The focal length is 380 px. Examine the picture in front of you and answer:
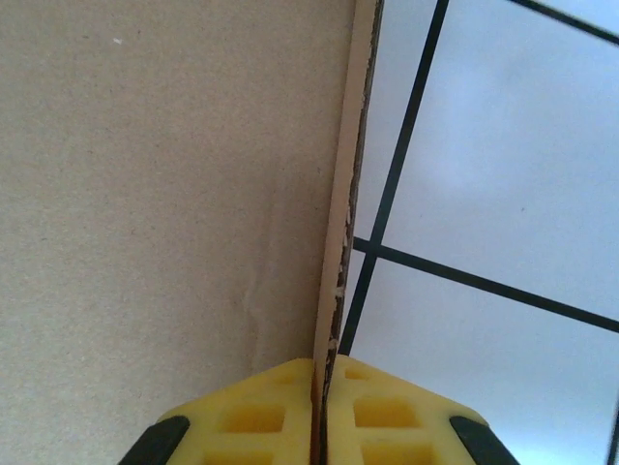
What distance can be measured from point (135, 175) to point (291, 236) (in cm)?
4.9

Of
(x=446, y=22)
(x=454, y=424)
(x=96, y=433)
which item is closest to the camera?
(x=454, y=424)

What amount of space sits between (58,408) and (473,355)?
0.125m

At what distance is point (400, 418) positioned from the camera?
7.1 cm

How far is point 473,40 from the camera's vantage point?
0.425ft

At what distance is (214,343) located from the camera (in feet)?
0.367

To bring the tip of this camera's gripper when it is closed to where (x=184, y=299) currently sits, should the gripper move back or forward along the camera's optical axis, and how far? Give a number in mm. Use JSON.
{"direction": "forward", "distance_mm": 18}

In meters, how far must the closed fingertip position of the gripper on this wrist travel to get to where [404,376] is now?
0.040

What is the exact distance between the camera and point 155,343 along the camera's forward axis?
11.0 cm

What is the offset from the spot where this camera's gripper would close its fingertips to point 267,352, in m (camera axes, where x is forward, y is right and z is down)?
(0.021, -0.015, 0.000)

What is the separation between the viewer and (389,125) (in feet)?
0.405

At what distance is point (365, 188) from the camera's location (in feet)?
0.397

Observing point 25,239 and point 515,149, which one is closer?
point 25,239

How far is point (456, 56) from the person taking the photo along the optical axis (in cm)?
12.8

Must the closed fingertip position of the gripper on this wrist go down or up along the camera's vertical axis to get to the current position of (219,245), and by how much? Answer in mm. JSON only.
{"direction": "up", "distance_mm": 32}

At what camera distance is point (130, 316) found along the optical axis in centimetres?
10.9

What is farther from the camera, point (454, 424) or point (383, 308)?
point (383, 308)

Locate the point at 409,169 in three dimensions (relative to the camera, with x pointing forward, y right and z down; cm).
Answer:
(12.4, 3.3, -2.2)

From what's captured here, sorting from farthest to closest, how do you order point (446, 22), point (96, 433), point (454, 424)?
point (446, 22) > point (96, 433) > point (454, 424)

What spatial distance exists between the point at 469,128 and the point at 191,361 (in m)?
0.115

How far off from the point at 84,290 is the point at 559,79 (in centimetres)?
17.0

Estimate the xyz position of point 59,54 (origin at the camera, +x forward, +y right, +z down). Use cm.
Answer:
(11.0, -7.3, -5.3)

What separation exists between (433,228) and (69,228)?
0.361 ft

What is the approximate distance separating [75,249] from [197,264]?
3.4 cm

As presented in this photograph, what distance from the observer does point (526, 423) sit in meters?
0.125

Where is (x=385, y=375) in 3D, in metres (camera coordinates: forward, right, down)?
(0.078, 0.016, 0.028)

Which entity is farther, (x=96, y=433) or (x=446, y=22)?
(x=446, y=22)
